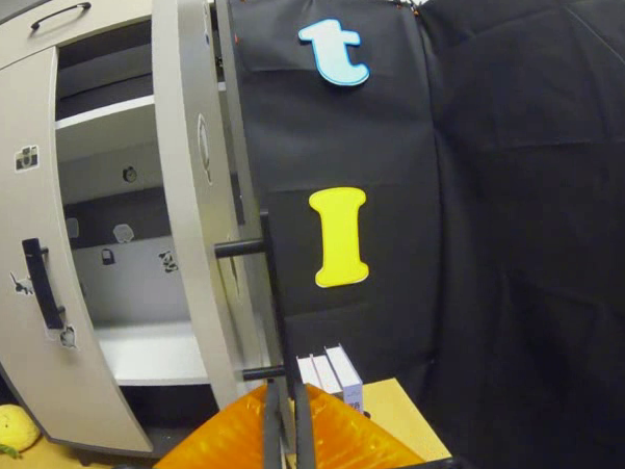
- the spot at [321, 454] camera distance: 79 millimetres
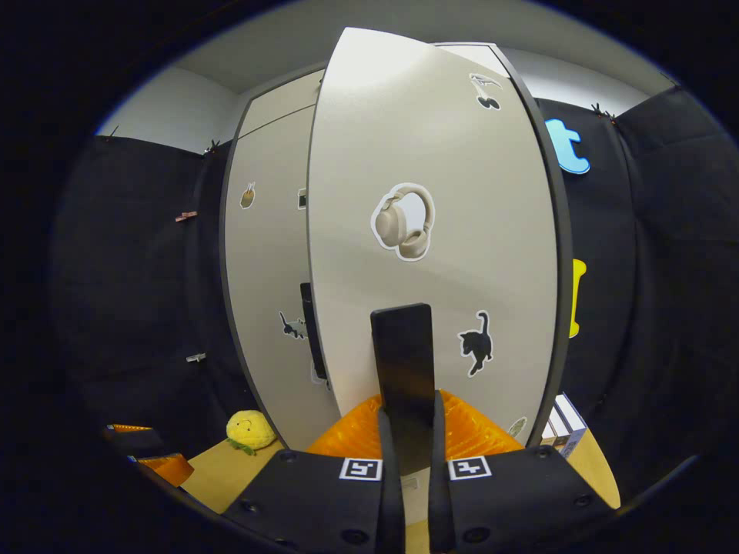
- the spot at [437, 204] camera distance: 112 millimetres
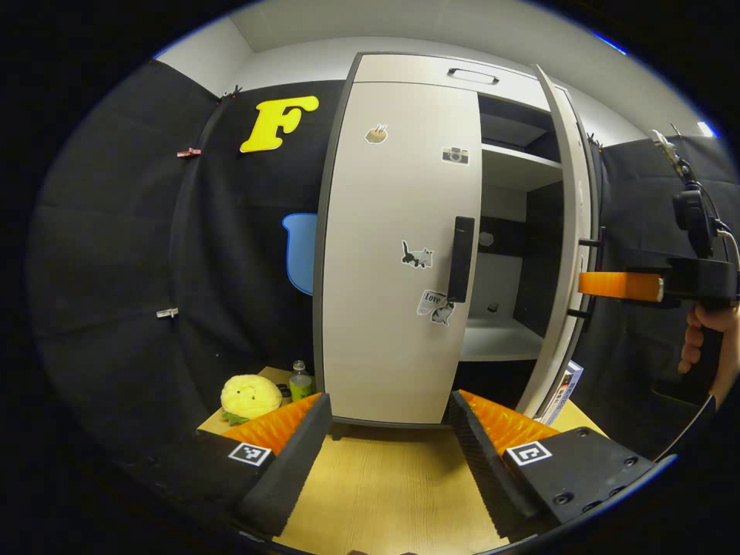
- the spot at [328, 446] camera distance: 472 millimetres
